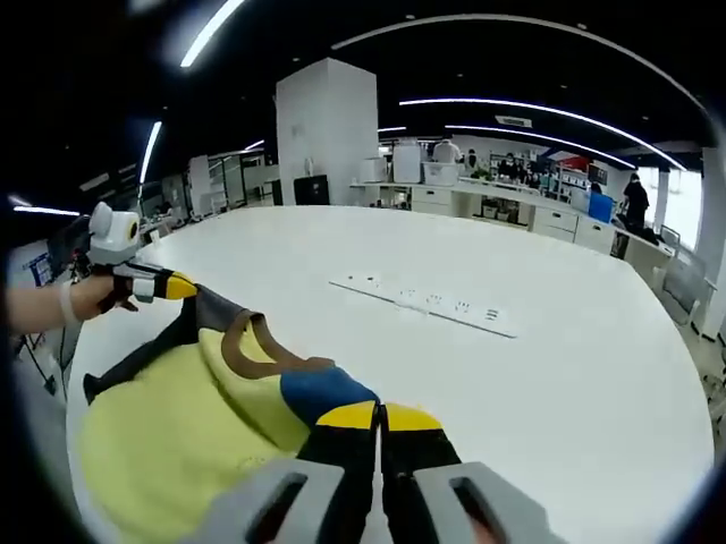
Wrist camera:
[INFO] the power strip at (429, 304) vs point (233, 330) farther: power strip at (429, 304)
[INFO] farther from viewpoint point (247, 192) vs point (241, 427): point (247, 192)
[INFO] est. distance point (283, 338) to the power strip at (429, 304) (centimetres): 19.5
[INFO] lens-to-point (513, 219) distance (centimetres): 374.8
